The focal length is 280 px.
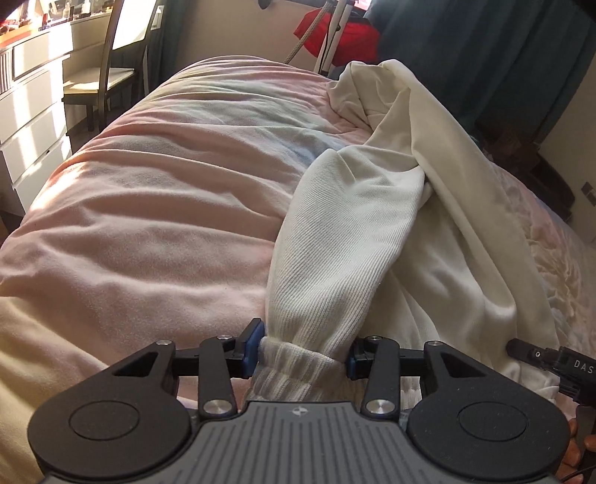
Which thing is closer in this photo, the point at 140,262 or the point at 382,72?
the point at 140,262

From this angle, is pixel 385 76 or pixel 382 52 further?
pixel 382 52

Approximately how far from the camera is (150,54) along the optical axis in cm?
118.5

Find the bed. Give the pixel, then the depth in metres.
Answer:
[156, 209], 0.202 metres

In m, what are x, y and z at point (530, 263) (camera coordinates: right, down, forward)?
(0.265, 0.003, 0.238)

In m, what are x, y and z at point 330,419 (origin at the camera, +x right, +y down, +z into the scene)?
(0.007, 0.038, 0.058)

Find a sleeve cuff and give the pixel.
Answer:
[294,368]

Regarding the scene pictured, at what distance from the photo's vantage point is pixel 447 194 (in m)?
0.31

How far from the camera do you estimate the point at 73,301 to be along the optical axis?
5.42 inches

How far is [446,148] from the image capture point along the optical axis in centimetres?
31.2

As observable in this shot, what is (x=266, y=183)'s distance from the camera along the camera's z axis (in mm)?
263

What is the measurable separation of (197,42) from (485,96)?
6.125 feet

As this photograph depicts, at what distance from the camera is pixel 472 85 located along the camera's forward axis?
1254 millimetres

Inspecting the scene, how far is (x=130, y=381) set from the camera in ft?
0.21

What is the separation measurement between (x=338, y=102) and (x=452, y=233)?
350 mm

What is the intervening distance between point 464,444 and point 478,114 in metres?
2.03

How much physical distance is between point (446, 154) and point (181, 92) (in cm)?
41.4

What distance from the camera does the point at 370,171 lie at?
280mm

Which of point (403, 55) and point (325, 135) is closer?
point (325, 135)
